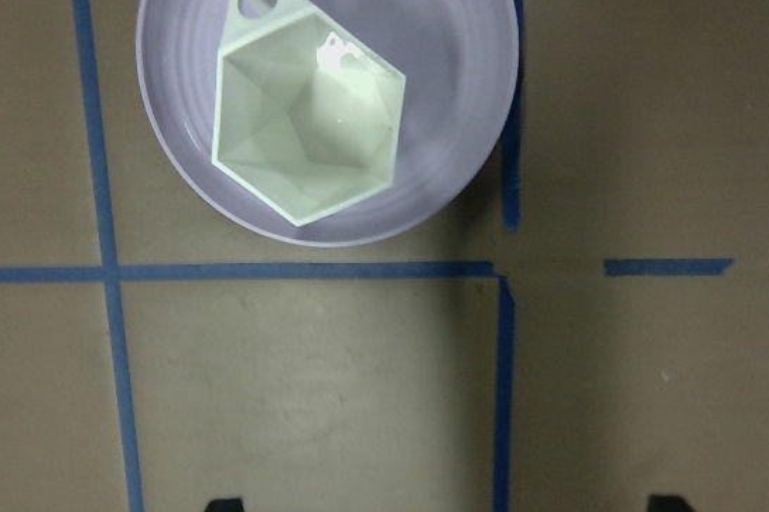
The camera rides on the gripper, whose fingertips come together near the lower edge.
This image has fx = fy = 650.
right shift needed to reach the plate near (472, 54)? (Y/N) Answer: Y
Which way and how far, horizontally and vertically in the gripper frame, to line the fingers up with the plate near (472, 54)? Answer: right: 2.8 cm / up: 15.2 cm
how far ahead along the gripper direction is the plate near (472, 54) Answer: ~20.8 cm
